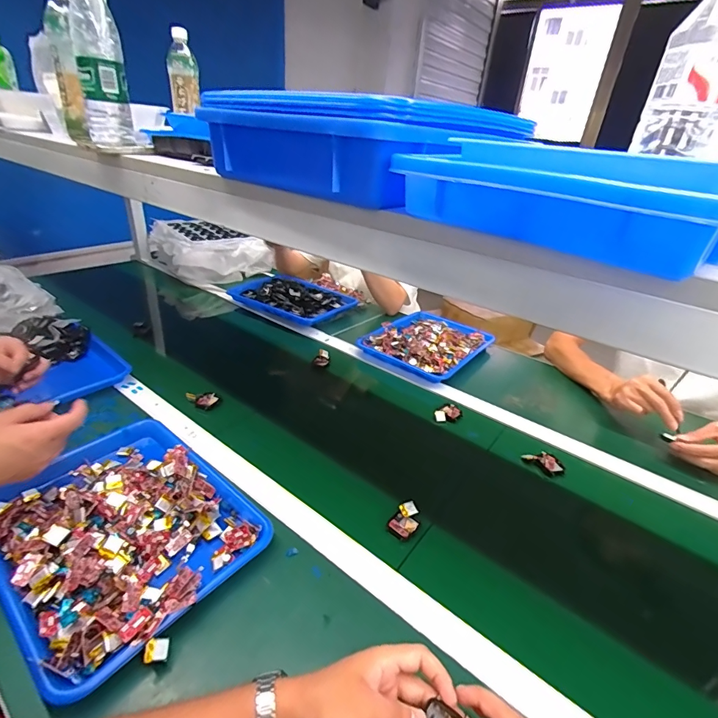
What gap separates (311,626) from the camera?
0.433 m

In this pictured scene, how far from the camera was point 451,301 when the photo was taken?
8.310 feet

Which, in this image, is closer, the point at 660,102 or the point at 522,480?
the point at 660,102

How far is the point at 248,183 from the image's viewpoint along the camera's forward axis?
0.412 metres

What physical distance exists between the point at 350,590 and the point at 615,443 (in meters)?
0.624

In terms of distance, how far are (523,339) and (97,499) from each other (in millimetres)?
2313

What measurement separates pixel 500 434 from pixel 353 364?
1.921 ft

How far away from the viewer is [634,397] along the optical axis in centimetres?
74.5

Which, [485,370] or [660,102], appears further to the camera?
[485,370]

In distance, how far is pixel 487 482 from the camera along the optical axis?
49.19 inches

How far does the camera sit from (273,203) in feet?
1.368

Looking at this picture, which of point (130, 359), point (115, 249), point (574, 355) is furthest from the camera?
point (115, 249)

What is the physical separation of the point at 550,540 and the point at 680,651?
0.321 m

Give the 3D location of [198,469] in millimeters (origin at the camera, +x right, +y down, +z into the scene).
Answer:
(-232, 159, 582)

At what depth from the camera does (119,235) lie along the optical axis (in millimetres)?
1753

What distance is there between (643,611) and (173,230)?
1650 millimetres

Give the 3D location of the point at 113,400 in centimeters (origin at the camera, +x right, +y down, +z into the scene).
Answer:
(-44.9, 7.6, 73.6)

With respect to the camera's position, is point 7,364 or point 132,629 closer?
point 132,629

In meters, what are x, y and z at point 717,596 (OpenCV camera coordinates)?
(0.787, 0.523, 0.886)

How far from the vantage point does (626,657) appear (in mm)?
457

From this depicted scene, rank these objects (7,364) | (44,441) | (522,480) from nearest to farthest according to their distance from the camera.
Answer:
(44,441)
(7,364)
(522,480)

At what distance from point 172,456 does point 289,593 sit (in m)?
0.257

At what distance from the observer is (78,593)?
0.424m
